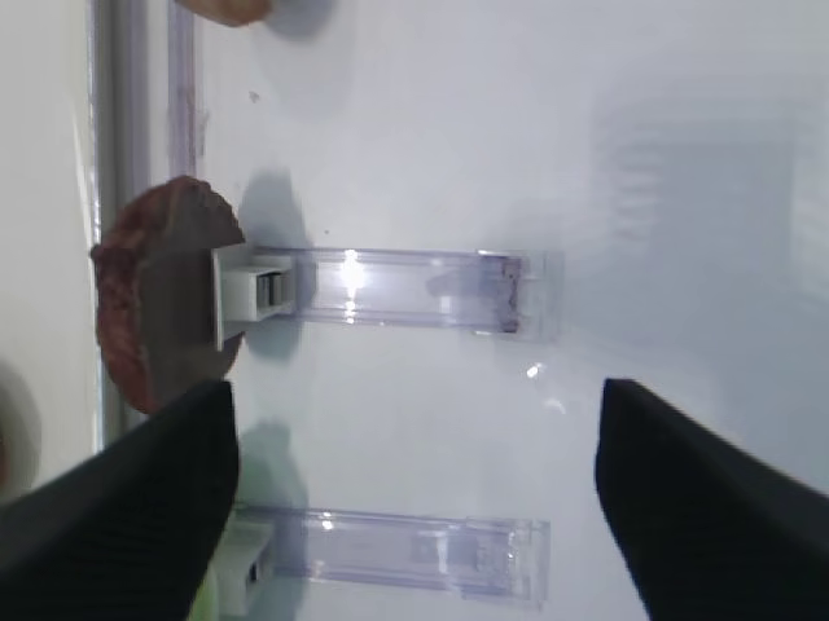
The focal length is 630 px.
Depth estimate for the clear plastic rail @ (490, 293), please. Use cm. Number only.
27.8
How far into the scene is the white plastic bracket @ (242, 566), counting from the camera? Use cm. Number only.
27.4
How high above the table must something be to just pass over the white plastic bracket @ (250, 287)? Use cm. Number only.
4.6
